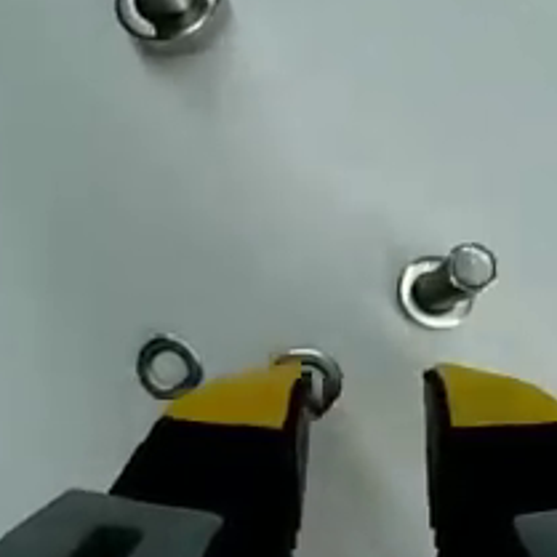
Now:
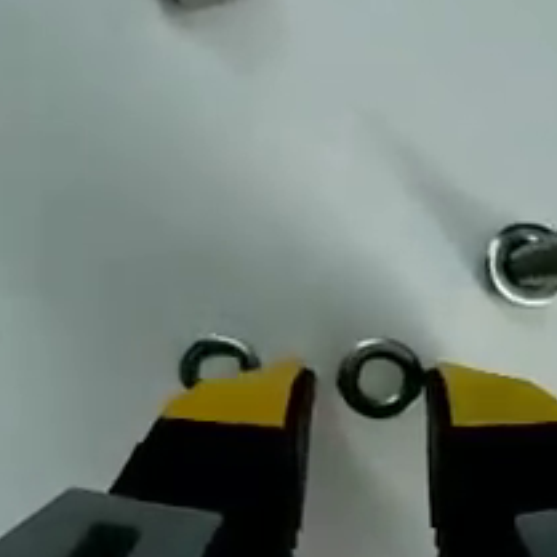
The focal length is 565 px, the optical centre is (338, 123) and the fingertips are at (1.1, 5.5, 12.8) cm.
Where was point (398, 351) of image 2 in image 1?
[324, 361]
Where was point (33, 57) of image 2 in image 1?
[29, 93]
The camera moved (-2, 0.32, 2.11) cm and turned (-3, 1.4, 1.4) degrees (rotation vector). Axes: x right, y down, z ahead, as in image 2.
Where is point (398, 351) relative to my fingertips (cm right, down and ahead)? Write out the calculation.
In image 1: (324, 361)
Lens distortion: significant, but it mostly cancels in the depth
With the camera's turn undone = (324, 361) rotated by (3, -1.4, -1.4) degrees = (316, 327)
Disparity in x = 316 − 398 = -82 px
Pixels from centre = 316 − 338 = -22 px
Depth = (focal length × move right − pixels from centre × move ahead) / disparity = (565 × (-2) − (-22) × 2.11) / (-82) = (-1130 − (-46.42)) / (-82) = -1083.58 / (-82) = 13.2 cm
Right of the camera ≈ 1.5 cm
Down from the camera ≈ 5.7 cm
From the fingertips = (right, down, depth) − fingertips = (1.5, 5.7, 13.2) − (1.1, 5.5, 12.8) = (0.4, 0.2, 0.4) cm
Between the fingers? yes
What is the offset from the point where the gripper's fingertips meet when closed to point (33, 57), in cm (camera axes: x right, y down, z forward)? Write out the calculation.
In image 1: (29, 93)
Lens distortion: too large to triangulate
Depth ≈ 15.2 cm
Right of the camera ≈ -9.2 cm
Down from the camera ≈ -2.0 cm
From the fingertips = (right, down, depth) − fingertips = (-9.2, -2.0, 15.2) − (1.1, 5.5, 12.8) = (-10.3, -7.5, 2.4) cm
Between the fingers? no
